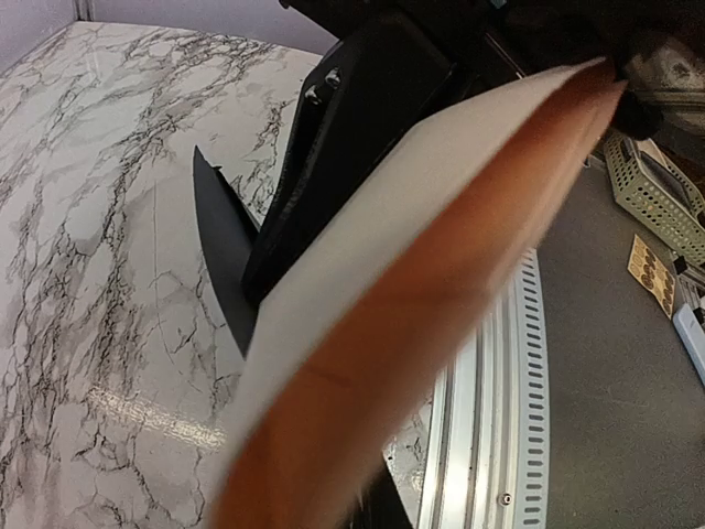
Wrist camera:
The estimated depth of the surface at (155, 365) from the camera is 24.0 centimeters.
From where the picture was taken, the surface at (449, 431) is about 27.4 centimeters away.
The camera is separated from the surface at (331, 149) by 8.2 centimeters.
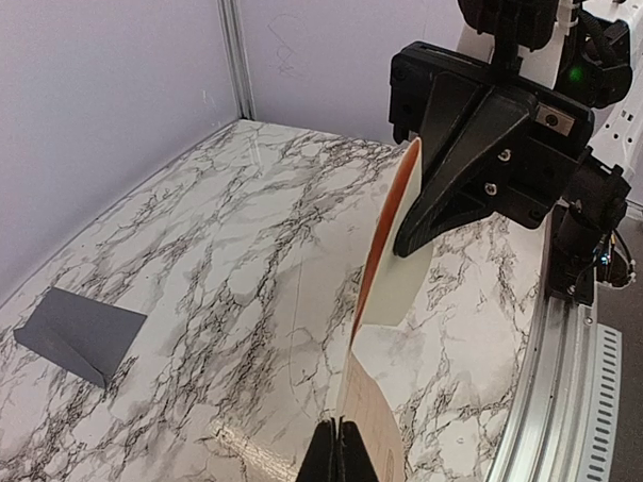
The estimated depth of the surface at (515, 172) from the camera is 16.2 centimeters.
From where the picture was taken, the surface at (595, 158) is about 33.0 centimeters away.
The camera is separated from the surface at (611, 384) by 28.1 centimeters.
